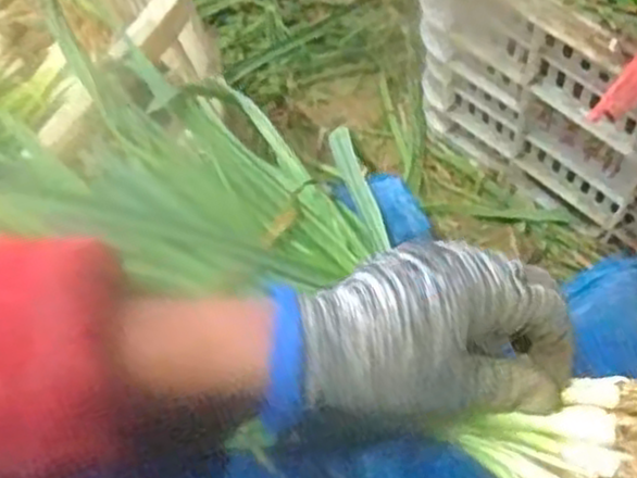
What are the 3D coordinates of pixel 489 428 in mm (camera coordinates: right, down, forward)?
(83, 91, 379)

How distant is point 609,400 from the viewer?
1.190 feet

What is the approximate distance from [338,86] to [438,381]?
71.8 centimetres

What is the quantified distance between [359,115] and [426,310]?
2.192 ft

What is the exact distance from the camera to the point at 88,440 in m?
0.324

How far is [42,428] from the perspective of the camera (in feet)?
1.039

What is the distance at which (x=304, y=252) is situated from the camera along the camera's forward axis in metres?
0.424

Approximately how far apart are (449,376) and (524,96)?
48.3cm

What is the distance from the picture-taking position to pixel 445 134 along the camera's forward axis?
36.66 inches

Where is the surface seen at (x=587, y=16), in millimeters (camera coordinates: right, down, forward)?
(210, -173, 617)

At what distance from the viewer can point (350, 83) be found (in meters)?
1.007

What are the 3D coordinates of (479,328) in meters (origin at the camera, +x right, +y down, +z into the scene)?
(0.069, 0.038, 0.338)

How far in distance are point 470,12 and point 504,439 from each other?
451 millimetres

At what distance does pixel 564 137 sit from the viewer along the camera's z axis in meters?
0.765

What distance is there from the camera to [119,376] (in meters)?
0.319

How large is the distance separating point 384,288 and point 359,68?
69.4 cm

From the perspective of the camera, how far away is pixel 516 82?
2.434 feet
